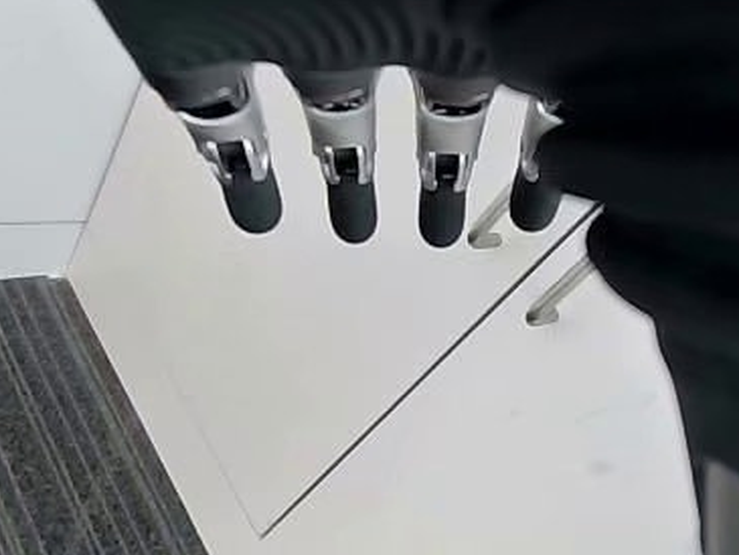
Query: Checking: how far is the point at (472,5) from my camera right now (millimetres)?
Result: 62 millimeters.
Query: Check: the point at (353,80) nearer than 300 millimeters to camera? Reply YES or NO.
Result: YES.
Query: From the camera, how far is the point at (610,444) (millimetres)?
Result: 375 millimeters.
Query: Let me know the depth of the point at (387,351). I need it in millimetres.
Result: 503 millimeters.
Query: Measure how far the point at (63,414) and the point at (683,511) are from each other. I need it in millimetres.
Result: 651 millimeters.
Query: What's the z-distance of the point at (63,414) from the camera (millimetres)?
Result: 745 millimeters.
